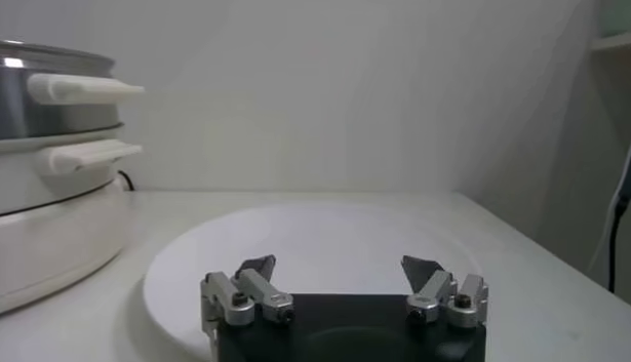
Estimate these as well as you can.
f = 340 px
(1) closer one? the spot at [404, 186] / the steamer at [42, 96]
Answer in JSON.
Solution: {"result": "steamer at [42, 96]"}
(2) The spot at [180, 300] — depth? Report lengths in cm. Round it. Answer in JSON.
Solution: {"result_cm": 28}
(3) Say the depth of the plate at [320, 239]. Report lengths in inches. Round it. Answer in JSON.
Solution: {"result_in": 17}
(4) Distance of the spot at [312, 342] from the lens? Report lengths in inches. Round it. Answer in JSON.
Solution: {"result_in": 5}
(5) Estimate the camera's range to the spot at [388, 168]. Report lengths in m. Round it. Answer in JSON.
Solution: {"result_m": 0.68}
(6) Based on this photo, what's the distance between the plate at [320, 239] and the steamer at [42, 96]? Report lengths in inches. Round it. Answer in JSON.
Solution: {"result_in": 12}
